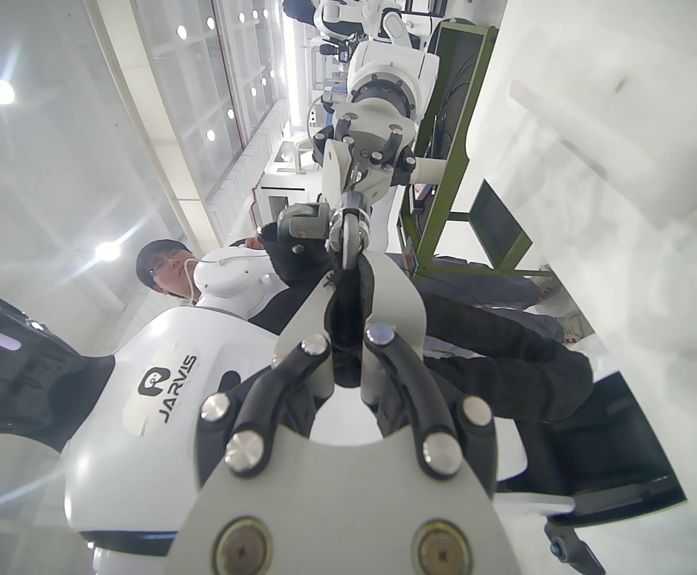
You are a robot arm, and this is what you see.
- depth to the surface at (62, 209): 120.8 inches
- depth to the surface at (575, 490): 22.4 inches
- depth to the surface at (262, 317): 19.6 inches
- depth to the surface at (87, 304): 139.2 inches
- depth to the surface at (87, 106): 123.9 inches
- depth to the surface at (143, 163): 161.3 inches
